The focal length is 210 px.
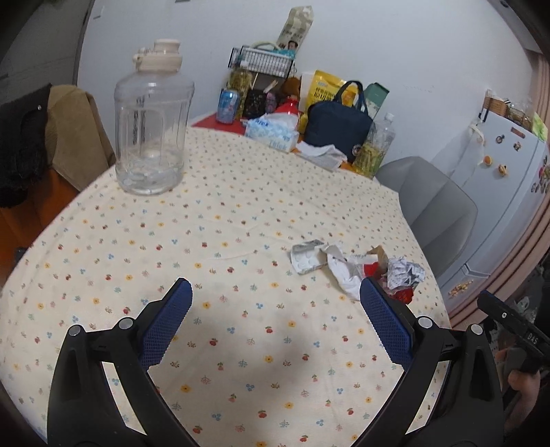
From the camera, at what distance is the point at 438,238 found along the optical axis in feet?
1.893

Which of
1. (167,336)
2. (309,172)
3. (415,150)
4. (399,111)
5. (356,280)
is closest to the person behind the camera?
(167,336)

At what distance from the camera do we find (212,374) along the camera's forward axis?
0.452 feet

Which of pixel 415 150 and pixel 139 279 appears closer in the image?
pixel 139 279

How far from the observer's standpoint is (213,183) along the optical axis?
1.152 ft

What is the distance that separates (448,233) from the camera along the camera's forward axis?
54.5 cm

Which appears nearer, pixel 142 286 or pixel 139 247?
pixel 142 286

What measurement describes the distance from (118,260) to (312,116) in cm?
68.7

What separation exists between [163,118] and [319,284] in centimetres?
29.5

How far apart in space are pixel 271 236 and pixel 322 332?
14.7 cm

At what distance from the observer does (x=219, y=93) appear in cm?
86.8

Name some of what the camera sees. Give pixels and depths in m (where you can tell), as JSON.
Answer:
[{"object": "clear plastic water jug", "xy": [151, 127]}, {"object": "opened silver blister pack", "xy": [306, 256], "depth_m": 0.279}]

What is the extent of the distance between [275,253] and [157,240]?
0.496 feet

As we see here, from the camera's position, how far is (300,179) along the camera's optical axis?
1.521 feet

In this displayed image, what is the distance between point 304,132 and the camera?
0.733 m

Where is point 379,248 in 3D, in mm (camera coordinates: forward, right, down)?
(291, 158, 43)

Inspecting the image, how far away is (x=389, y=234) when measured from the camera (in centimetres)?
40.6

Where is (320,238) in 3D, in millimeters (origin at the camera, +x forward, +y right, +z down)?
(323, 71, 28)
